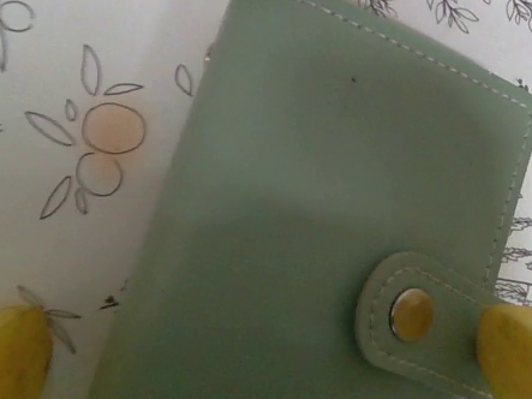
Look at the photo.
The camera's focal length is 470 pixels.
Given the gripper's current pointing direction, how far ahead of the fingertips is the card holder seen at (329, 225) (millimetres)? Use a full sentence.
The gripper's remaining advance to be level with the card holder seen at (329, 225) is 6 mm.

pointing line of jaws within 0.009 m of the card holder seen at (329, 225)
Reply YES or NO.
NO

